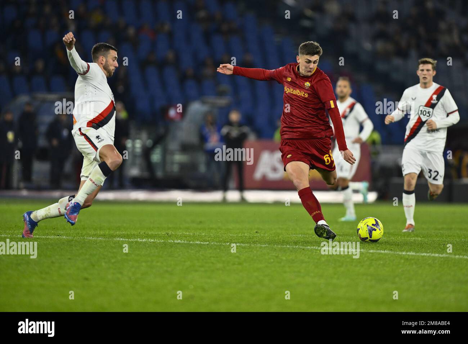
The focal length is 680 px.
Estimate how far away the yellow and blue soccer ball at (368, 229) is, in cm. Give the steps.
Endpoints: (356, 229), (383, 229)
True size ≈ 28.9 cm
Size in pixels = 383 - 356 = 27 px
Distance from the camera = focal length × true size / size in pixels = 680 × 28.9 / 27 = 727.9 cm
